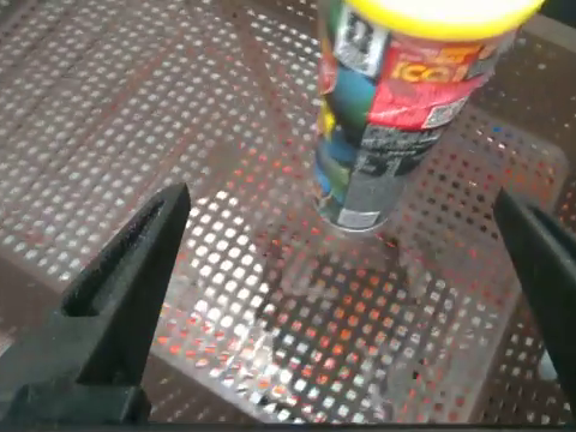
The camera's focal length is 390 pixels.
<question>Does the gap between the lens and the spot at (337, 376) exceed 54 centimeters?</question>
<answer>No</answer>
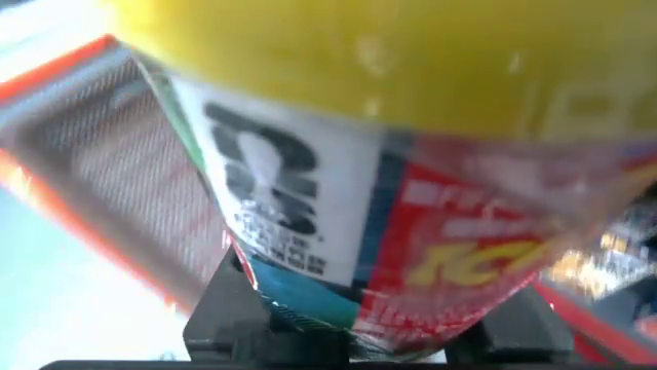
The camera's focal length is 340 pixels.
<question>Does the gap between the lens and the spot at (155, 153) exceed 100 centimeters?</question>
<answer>No</answer>
